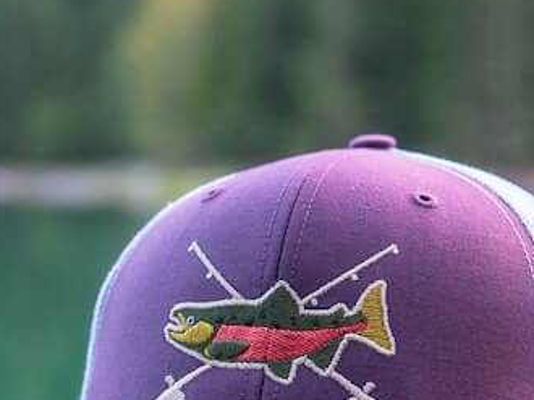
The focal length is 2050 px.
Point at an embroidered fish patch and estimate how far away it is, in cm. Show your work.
Position in the image: (282, 336)
Opposite edges: (165, 336), (392, 336)
Size in pixels = 392 − 165 = 227 px
Actual size ≈ 7.2 cm
Distance = focal length × actual size ÷ size in pixels = 2050 × 7.2 ÷ 227 = 65.0 cm
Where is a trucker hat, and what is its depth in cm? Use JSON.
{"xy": [358, 397], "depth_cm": 63.7}
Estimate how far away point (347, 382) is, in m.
0.639
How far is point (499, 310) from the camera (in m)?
0.664
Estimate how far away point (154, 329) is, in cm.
67.5
